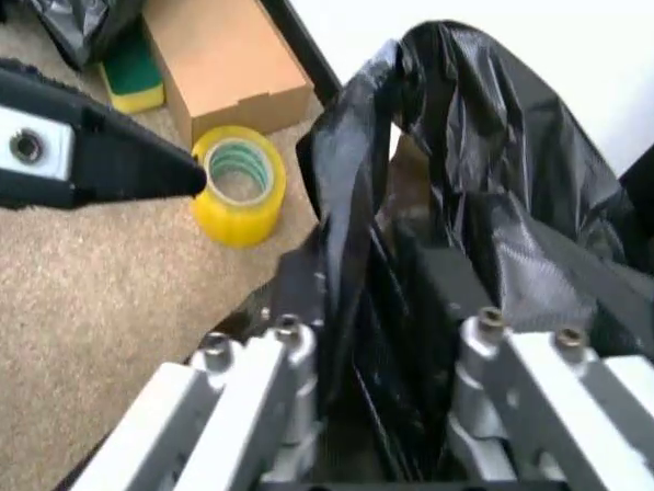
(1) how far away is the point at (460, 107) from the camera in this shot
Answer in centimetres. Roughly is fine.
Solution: approximately 16 centimetres
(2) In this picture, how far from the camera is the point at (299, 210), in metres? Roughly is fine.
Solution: approximately 0.51 metres
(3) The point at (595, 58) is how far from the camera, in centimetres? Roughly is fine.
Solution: approximately 31 centimetres
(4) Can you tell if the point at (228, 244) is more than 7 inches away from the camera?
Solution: yep
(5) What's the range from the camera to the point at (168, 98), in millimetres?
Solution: approximately 482 millimetres
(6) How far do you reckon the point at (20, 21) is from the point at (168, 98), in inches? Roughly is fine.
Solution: approximately 8 inches
